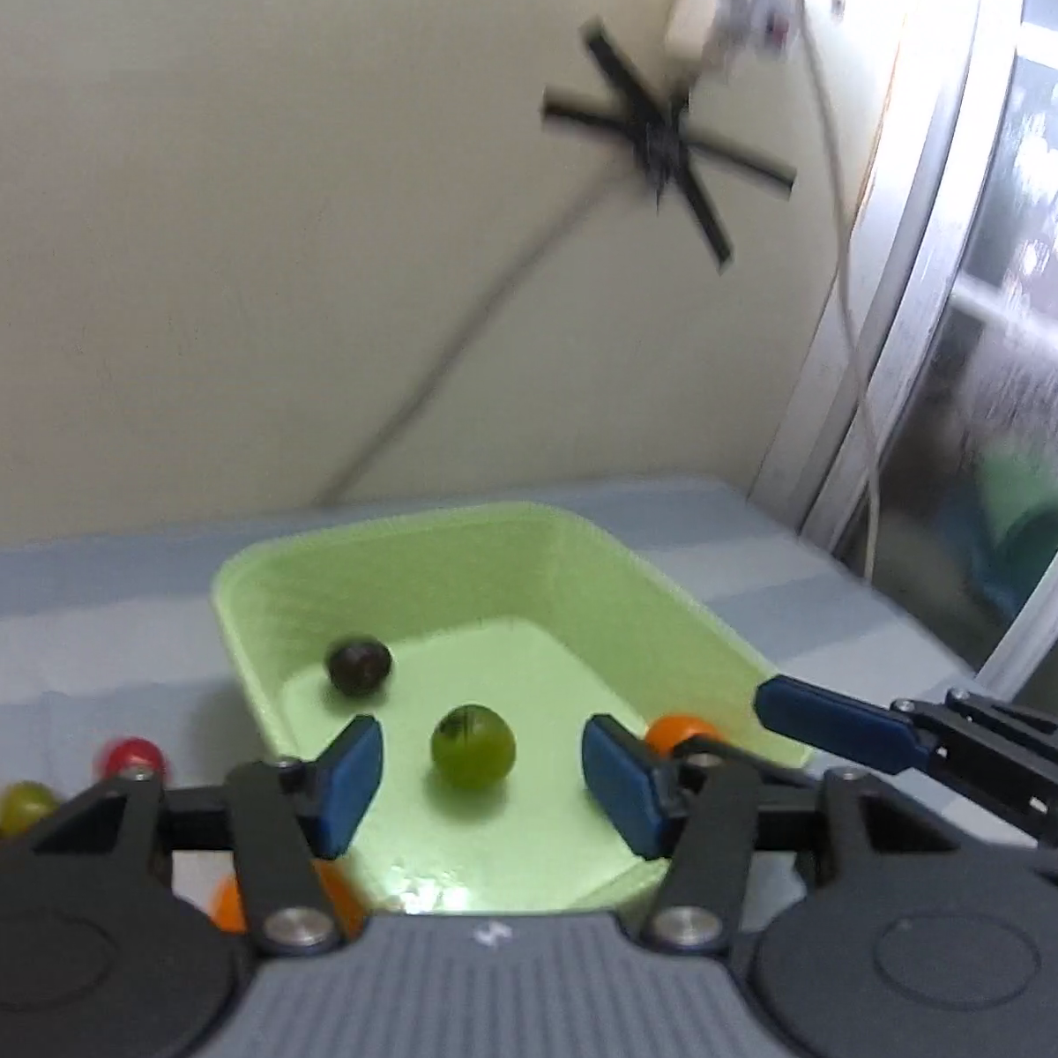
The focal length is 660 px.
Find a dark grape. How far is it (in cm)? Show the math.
Location: (359, 665)
Endpoints: (326, 671), (393, 666)
Apparent span = sqrt((393 - 326)^2 + (671 - 666)^2) = 67 px
Real span ≈ 2.6 cm
Depth = focal length * real span / apparent span = 660 * 2.6 / 67 = 25.6 cm
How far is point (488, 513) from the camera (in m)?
0.29
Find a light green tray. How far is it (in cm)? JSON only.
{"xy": [388, 553], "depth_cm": 26.3}
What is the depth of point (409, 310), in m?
0.34
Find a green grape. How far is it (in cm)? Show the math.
Location: (472, 746)
Endpoints: (430, 748), (516, 748)
Apparent span = 516 - 430 = 86 px
Real span ≈ 2.9 cm
Depth = focal length * real span / apparent span = 660 * 2.9 / 86 = 22.3 cm
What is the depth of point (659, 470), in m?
0.52
